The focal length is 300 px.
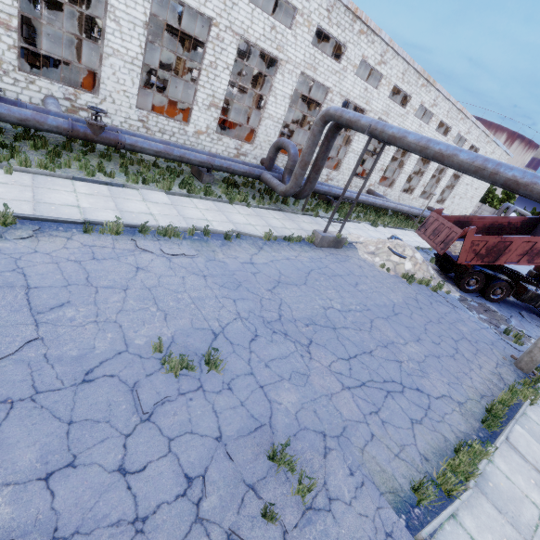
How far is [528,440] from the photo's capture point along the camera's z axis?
6816 millimetres

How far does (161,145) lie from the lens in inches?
505

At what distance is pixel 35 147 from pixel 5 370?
9.80 metres

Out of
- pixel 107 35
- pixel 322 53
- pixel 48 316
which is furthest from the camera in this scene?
pixel 322 53

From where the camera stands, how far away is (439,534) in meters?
4.37

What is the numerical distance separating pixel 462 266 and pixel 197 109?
54.4 feet

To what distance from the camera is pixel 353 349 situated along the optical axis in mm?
7494

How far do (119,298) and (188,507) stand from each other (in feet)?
13.0

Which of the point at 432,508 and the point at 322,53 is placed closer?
the point at 432,508

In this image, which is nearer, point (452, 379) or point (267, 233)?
point (452, 379)

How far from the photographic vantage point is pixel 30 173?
919 centimetres

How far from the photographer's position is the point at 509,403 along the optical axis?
7682mm

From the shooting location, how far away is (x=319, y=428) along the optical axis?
17.0ft

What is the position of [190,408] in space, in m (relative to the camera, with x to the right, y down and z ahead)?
(-1.22, 2.14, 4.68)

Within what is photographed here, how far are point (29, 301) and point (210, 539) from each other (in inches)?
185

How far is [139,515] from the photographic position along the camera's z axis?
342 centimetres

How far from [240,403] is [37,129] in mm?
11648

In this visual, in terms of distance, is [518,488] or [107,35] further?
[107,35]

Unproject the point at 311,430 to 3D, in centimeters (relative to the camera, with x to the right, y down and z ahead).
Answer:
(71, 274, 509)

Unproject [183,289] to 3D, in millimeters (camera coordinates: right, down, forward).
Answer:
(-2048, 445, 7112)

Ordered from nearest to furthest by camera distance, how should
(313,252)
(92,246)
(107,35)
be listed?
1. (92,246)
2. (313,252)
3. (107,35)

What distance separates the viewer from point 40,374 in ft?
14.2

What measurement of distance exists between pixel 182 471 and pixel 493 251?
51.1ft
